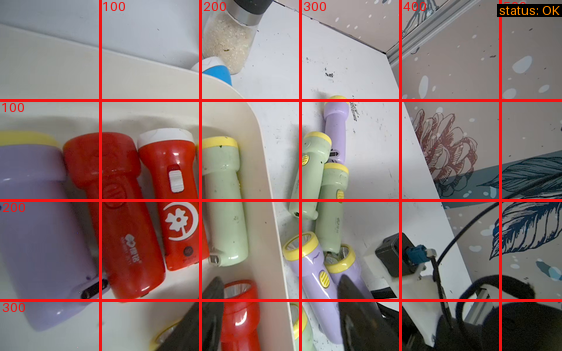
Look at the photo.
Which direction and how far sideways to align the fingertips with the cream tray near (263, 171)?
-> left by 1.6 centimetres
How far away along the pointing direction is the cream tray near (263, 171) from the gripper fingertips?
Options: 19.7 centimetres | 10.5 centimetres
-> 10.5 centimetres
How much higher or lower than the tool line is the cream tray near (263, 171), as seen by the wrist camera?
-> up by 0.4 centimetres
